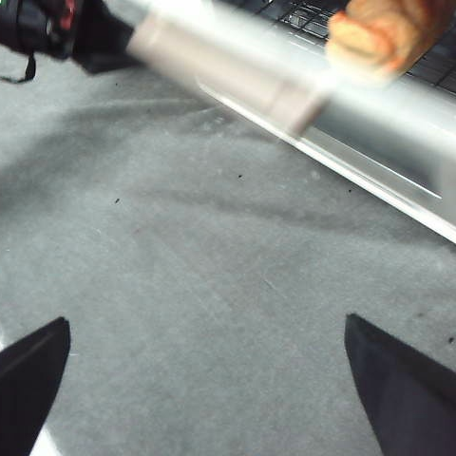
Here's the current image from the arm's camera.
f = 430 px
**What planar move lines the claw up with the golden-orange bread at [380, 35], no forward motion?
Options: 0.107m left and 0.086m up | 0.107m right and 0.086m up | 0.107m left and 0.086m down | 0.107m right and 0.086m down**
0.107m right and 0.086m up

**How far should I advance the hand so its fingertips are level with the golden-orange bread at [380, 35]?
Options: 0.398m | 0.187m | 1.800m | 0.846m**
0.187m

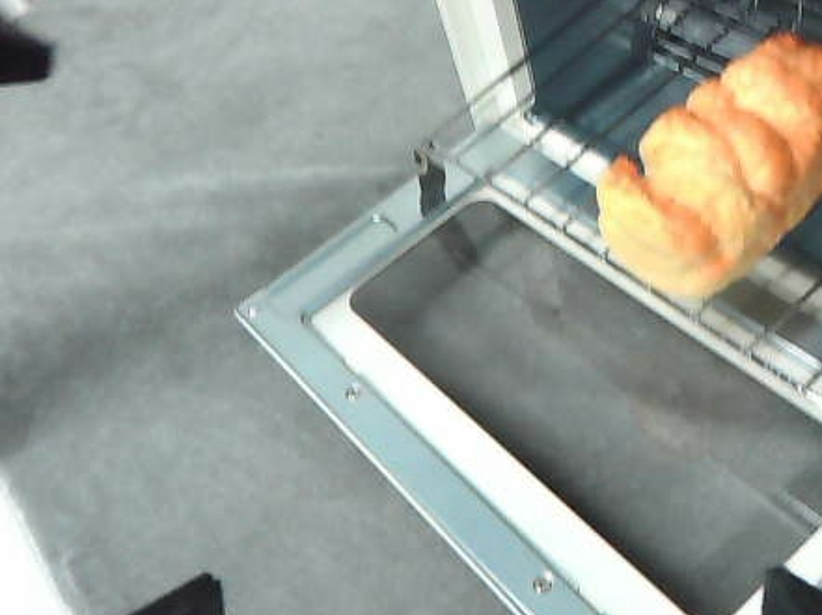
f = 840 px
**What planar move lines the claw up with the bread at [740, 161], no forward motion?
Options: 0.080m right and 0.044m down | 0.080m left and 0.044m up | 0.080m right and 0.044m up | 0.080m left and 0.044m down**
0.080m right and 0.044m up

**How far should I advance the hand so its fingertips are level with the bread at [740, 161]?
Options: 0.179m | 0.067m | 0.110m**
0.179m

